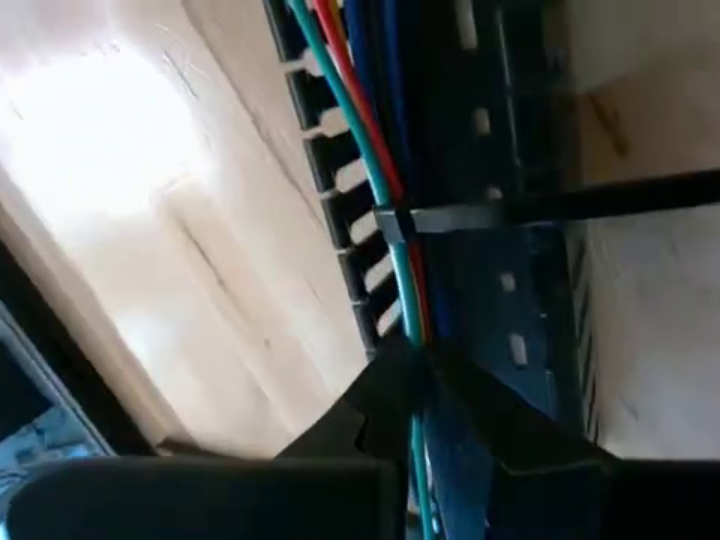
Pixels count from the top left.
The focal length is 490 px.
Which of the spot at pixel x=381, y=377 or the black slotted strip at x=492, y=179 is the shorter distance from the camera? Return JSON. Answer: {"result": "spot at pixel x=381, y=377"}
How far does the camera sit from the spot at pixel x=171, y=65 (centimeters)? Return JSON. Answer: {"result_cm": 17.7}
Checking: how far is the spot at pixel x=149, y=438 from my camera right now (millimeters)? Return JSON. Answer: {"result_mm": 334}
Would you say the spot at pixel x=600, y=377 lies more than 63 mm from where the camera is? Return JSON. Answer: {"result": true}
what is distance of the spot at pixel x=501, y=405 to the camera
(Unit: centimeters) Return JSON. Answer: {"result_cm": 7.1}
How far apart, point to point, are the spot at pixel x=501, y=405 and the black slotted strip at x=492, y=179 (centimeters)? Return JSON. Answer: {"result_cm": 5.9}
